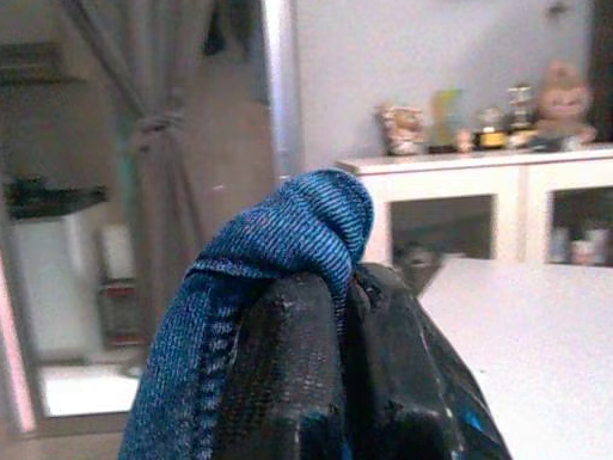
(1) Okay, the blue cloth at <287, 231> versus the spot at pixel <547, 177>: which one's closer to the camera?
Solution: the blue cloth at <287, 231>
(2) Range to the spot at pixel <99, 32>? Answer in cm. Write numbers in words.
Solution: one hundred seventeen centimetres
(3) Estimate depth: the spot at pixel <328, 182>. Answer in cm. Write numbers in words.
Solution: nine centimetres
(4) How far is it from the blue cloth at <287, 231> over to the spot at pixel <75, 18>? Answer in cm. Write numbers in words.
Solution: one hundred thirty-three centimetres
